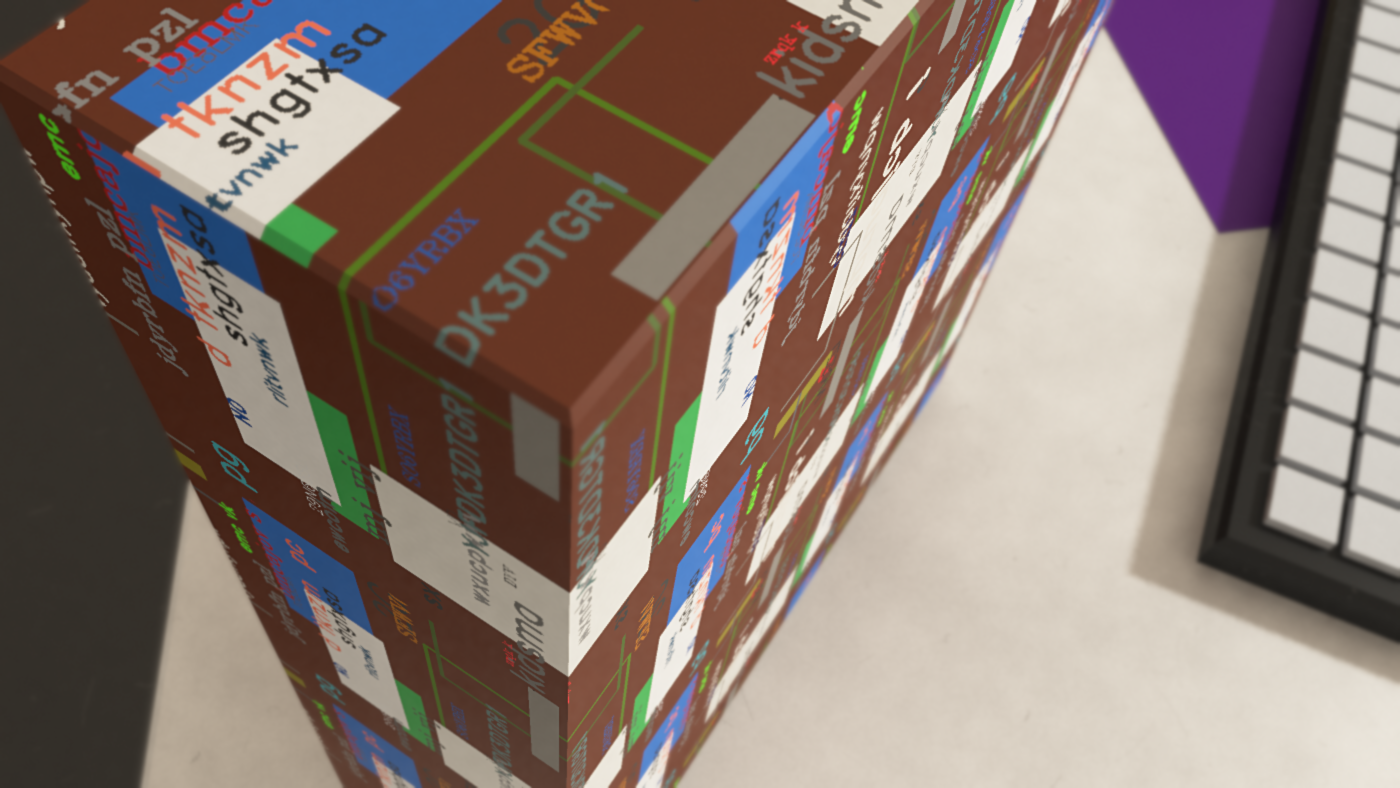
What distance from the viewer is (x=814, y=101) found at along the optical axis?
98 millimetres

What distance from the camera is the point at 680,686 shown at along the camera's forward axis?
0.626ft

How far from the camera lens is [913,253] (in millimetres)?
172

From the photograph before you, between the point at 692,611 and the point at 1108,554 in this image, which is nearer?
the point at 692,611

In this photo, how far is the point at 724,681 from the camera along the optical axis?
0.243 meters

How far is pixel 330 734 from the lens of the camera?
0.212 m

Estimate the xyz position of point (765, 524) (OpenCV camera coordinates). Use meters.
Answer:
(0.009, 0.019, 0.181)

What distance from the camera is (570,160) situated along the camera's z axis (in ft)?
0.304

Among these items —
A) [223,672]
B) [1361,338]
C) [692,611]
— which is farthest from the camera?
[1361,338]

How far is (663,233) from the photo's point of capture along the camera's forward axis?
0.294ft

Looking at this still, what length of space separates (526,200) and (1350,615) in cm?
27.5

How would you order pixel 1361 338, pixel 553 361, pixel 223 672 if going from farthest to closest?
pixel 1361 338, pixel 223 672, pixel 553 361

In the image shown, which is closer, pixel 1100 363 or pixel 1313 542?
pixel 1313 542

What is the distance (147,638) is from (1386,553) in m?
0.886

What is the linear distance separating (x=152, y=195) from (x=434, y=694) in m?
0.079

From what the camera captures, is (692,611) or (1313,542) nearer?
(692,611)

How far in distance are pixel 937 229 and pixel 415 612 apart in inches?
3.65

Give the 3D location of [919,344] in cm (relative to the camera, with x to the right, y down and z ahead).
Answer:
(4.2, -0.9, 24.0)

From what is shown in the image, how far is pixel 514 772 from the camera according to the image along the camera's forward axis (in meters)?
0.157

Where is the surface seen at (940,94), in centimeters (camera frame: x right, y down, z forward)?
(2.5, -3.1, 13.1)

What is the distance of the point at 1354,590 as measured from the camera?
29.4cm

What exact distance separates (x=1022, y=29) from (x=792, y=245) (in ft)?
0.217

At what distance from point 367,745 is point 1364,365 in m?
0.269
